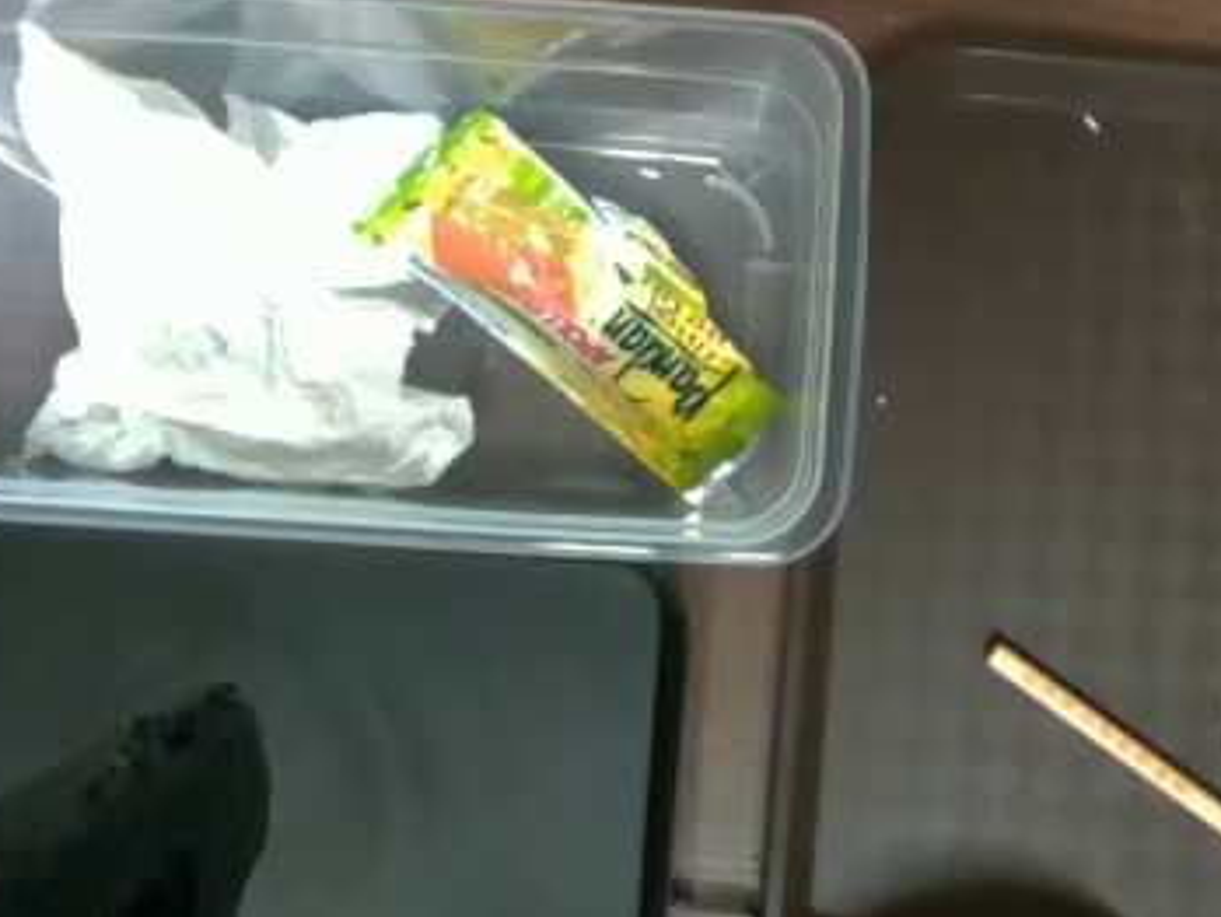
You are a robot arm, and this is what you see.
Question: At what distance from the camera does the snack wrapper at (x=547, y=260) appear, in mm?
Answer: 353 millimetres

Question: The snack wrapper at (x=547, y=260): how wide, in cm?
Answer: 6 centimetres

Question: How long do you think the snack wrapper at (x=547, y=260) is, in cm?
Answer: 13 centimetres

